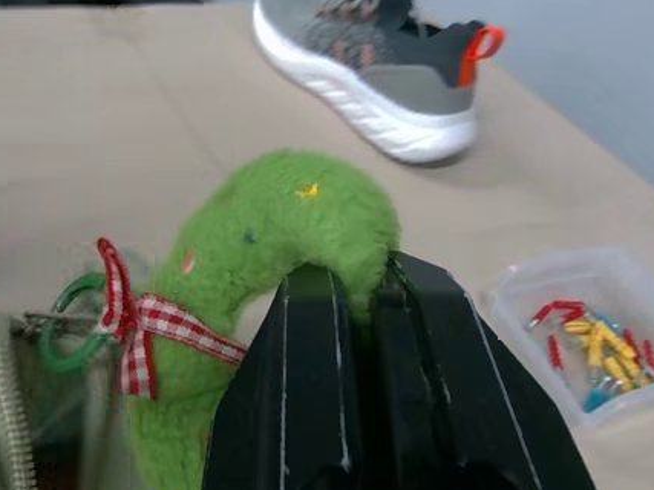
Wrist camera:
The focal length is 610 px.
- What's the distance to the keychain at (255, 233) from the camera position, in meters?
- 0.098 meters
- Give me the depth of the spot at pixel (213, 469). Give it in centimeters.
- 6.2 centimeters
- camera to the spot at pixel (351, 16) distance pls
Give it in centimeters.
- 52.0 centimeters
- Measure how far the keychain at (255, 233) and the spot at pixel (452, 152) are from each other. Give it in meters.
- 0.412 meters
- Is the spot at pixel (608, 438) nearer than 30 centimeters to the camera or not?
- no
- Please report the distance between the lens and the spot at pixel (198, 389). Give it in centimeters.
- 10.0 centimeters
